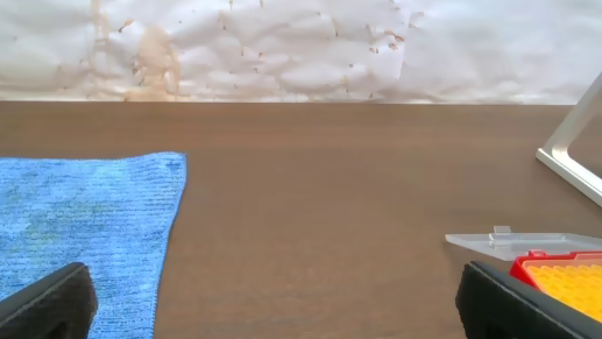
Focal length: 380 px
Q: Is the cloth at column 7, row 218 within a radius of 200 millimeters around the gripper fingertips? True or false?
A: false
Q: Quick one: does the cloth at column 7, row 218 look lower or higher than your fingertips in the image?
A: higher
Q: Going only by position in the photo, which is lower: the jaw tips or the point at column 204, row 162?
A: the jaw tips
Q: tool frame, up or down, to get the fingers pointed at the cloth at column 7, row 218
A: down
